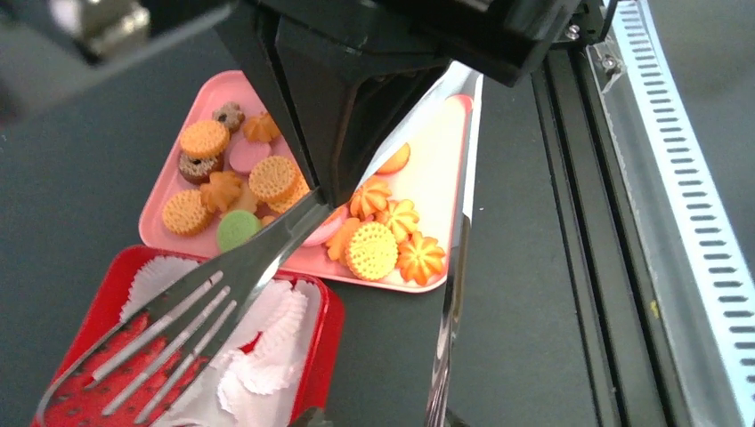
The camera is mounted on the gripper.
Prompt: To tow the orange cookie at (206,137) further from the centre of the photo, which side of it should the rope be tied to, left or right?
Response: left

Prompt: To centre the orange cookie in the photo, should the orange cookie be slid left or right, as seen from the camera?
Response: right

